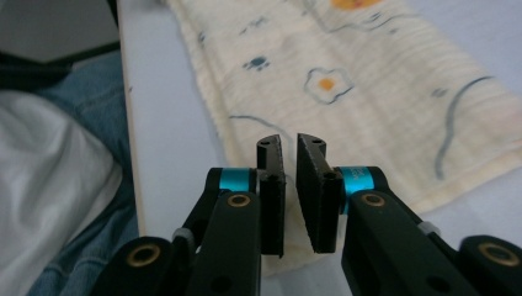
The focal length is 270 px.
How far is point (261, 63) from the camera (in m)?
0.184
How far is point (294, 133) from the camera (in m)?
0.148
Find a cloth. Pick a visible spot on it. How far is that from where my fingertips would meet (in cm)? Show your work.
Where the fingertips would meet: pixel (281, 163), depth ≈ 11.2 cm
Cloth: pixel (337, 70), depth ≈ 16.9 cm
Ahead = object depth - fingertip depth = 16.9 - 11.2 = 5.7 cm
Right of the fingertips ≈ 4.0 cm
Down from the fingertips ≈ -5.5 cm
Total distance = √(ahead² + right² + down²) = √(5.7² + 4.0² + (-5.5)²) = 8.9 cm
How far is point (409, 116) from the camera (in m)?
0.143
